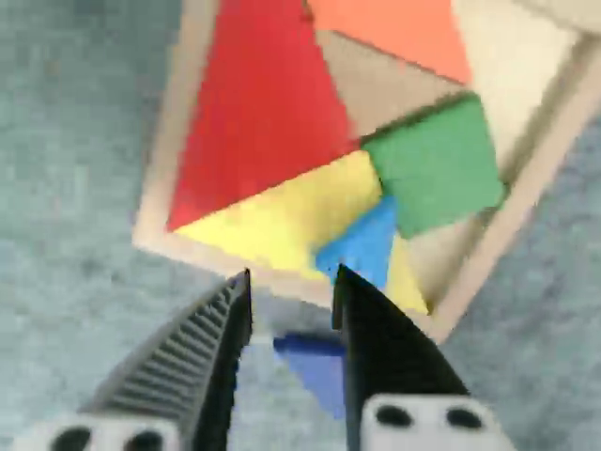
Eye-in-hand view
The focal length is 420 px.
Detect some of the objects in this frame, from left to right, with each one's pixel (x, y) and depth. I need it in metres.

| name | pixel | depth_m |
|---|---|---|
| red triangle block | [269, 113] | 0.127 |
| yellow triangle block | [282, 226] | 0.144 |
| blue triangle block | [317, 363] | 0.168 |
| blue triangle block | [365, 246] | 0.137 |
| orange block | [423, 33] | 0.117 |
| green square block | [439, 165] | 0.132 |
| wooden puzzle tray | [536, 79] | 0.130 |

